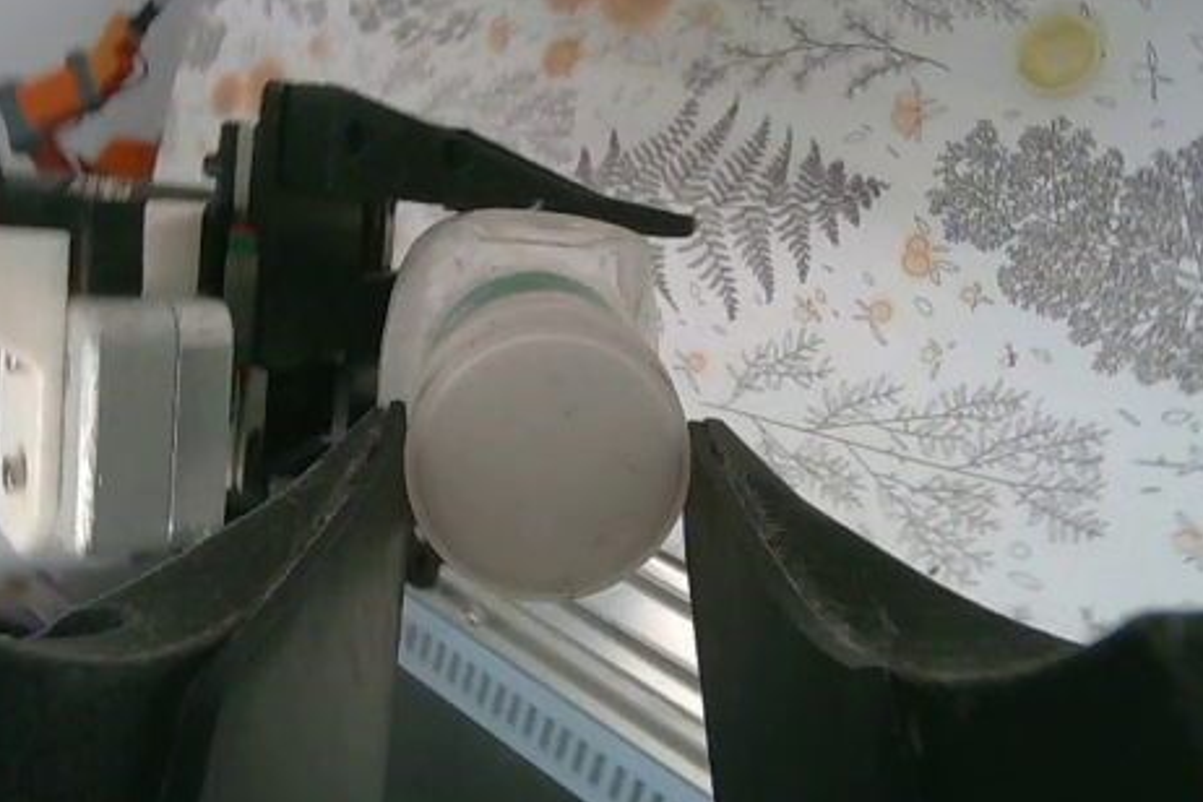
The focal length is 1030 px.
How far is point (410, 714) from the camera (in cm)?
56.8
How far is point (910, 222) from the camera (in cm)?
41.9
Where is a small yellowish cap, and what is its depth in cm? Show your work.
Location: (1061, 48)
Opposite edges: (1033, 24), (1090, 81)
Apparent span = sqrt((1090 - 1033)^2 + (81 - 24)^2) = 81 px
Real span: about 3.1 cm
Depth = focal length * real span / apparent span = 1030 * 3.1 / 81 = 39.4 cm
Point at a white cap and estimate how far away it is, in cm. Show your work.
Location: (540, 451)
Opposite edges: (548, 295), (548, 597)
Apparent span = 597 - 295 = 302 px
Real span: about 4.2 cm
Depth = focal length * real span / apparent span = 1030 * 4.2 / 302 = 14.3 cm
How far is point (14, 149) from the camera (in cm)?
72.0
